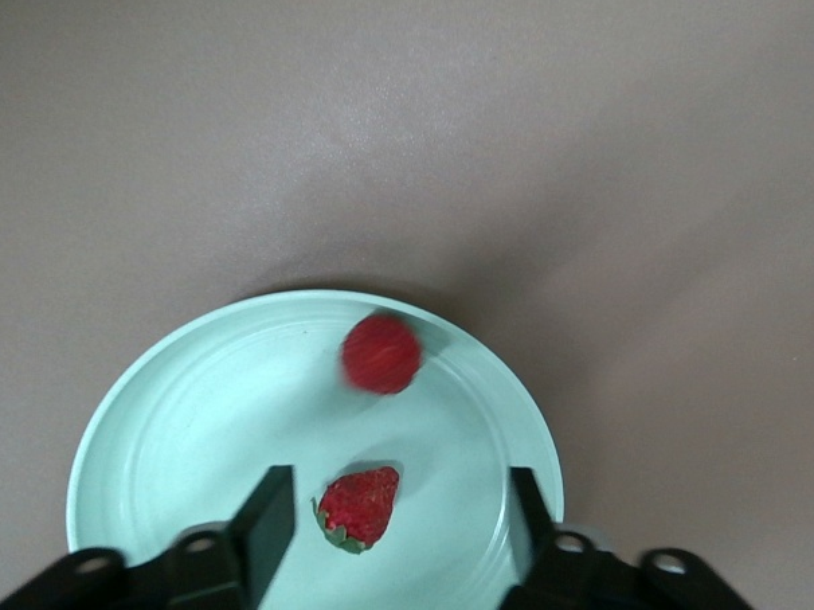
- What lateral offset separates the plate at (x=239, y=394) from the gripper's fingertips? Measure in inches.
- left 2.8 inches
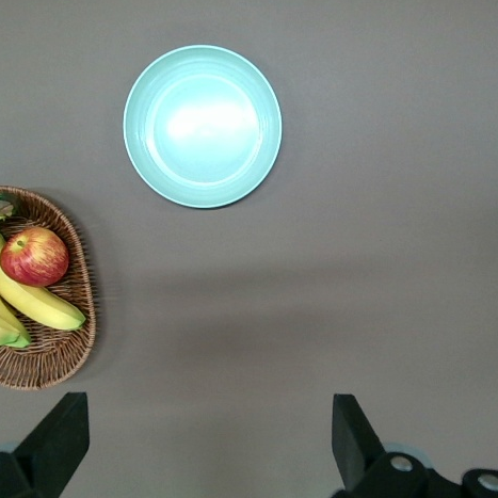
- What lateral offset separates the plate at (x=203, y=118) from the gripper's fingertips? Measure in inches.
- left 1.4 inches
